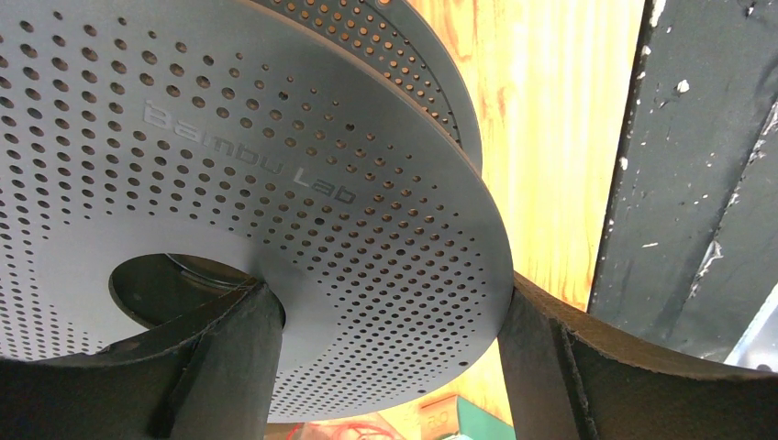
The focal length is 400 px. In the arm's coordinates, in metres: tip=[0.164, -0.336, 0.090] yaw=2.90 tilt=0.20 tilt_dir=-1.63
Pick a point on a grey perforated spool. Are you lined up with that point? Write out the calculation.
Grey perforated spool: at (212, 139)
Where the gripper would land: (392, 270)
Gap right in the picture ≈ -0.038 m
Gap up in the picture ≈ 0.068 m
Picture right, in the arm's axes = (cos(yaw), sin(yaw)) = (cos(2.90), sin(2.90)) = (-0.971, 0.239)
Picture up, in the arm's axes = (-sin(yaw), cos(yaw)) = (-0.239, -0.971)
Move = gap right × picture right + gap up × picture up = -0.038 × (-0.971, 0.239) + 0.068 × (-0.239, -0.971) = (0.021, -0.075) m
Goal = tip + move = (0.164, -0.336) + (0.021, -0.075) = (0.185, -0.411) m
Distance to move = √(0.021² + (-0.075)²) = 0.078 m
Lined up (within 0.02 m)? 0.078 ≥ 0.02, so no
